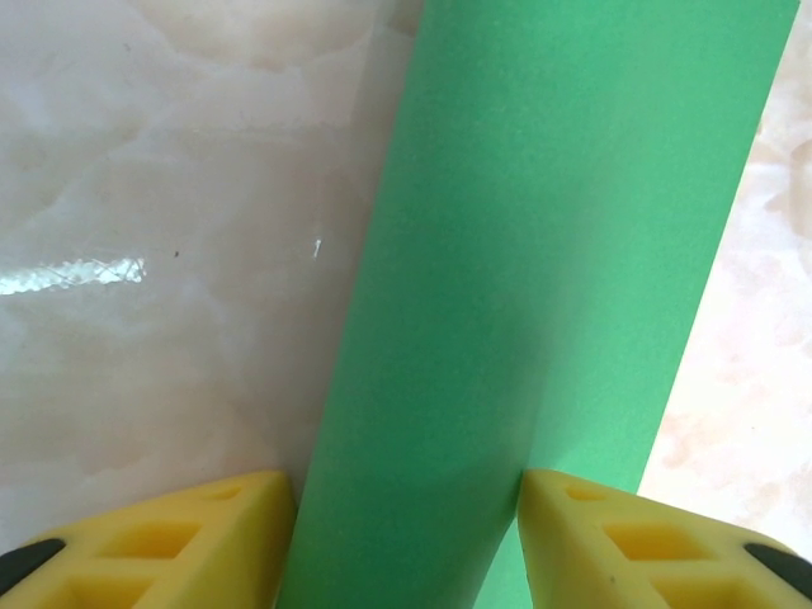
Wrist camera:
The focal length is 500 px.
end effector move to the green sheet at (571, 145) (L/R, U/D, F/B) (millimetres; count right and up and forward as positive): (26, 61, 10)
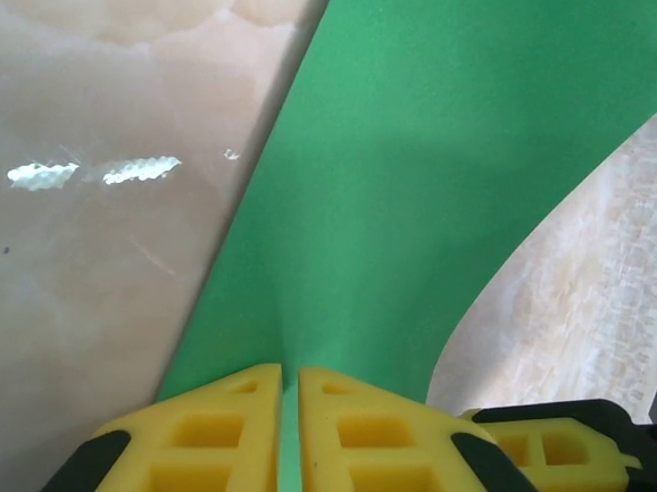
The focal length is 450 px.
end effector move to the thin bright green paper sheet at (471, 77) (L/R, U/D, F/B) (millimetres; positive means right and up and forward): (45, 56, 46)
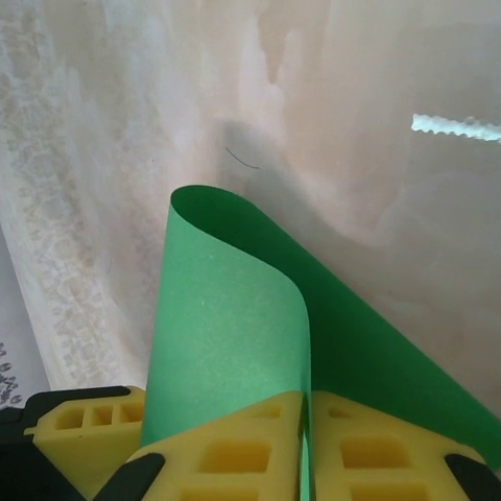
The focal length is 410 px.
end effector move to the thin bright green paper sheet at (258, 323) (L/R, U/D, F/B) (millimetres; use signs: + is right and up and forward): (-12, 14, 15)
